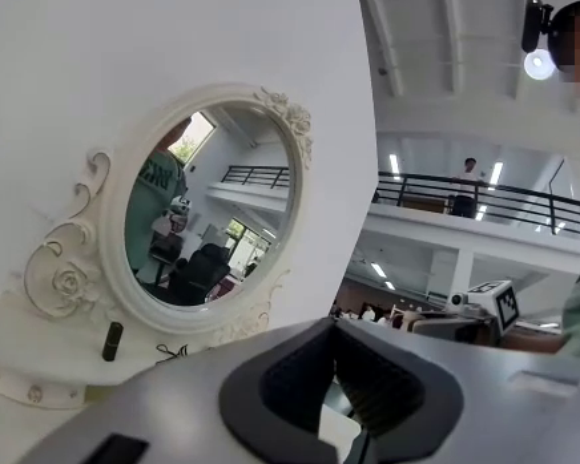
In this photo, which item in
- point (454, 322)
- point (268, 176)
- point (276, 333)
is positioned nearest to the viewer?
point (276, 333)

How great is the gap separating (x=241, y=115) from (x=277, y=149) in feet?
0.521

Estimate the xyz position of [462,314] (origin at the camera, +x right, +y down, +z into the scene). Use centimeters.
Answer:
(24.7, 12.8, 21.9)

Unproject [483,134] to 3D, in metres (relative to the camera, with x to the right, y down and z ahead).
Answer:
(4.056, -2.092, 2.795)

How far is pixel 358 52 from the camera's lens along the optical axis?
30.72 inches

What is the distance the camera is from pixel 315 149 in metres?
0.688

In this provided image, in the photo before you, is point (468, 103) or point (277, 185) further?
point (468, 103)

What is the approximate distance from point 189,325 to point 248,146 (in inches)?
19.04

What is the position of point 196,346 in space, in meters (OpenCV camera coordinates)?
(-0.257, 0.303, 0.493)

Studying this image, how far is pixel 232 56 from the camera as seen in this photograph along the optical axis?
385mm

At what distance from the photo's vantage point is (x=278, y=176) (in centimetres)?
64.0

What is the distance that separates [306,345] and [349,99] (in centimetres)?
101.4

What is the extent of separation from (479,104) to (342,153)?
15.732 feet

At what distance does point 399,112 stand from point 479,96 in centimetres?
188.9

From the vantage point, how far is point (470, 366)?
1.70 inches

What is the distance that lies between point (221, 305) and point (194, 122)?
47.5 cm

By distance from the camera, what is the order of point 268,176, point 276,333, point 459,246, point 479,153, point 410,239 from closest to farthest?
point 276,333 → point 268,176 → point 459,246 → point 410,239 → point 479,153

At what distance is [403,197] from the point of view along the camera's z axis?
3.110 metres

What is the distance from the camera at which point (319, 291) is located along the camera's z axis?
0.983m

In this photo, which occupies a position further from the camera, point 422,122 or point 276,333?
point 422,122

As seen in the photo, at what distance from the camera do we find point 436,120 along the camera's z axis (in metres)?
3.319

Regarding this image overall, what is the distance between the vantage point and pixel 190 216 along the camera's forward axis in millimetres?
466

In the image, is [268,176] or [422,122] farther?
[422,122]
